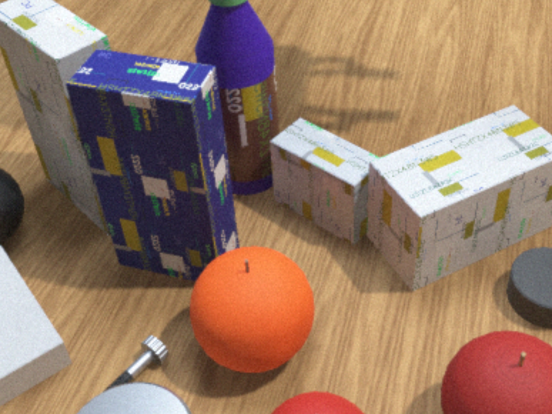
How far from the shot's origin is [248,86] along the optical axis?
540mm

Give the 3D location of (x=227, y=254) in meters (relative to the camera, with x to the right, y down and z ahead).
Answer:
(-0.030, 0.030, 0.481)

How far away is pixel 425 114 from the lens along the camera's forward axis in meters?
0.675

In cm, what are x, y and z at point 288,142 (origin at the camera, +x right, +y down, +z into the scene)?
(1.0, -4.9, 56.2)

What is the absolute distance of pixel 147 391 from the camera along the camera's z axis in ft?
1.196

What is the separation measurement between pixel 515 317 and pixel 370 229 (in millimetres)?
120

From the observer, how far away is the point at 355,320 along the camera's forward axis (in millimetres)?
523

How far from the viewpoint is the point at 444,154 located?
0.522 metres

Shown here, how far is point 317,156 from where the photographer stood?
549 mm

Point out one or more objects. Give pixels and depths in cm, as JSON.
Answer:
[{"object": "cylinder", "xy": [549, 287], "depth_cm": 50.4}, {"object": "box", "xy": [157, 159], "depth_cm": 47.3}]

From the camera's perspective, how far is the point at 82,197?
59.1 centimetres

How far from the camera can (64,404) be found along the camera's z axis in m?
0.491
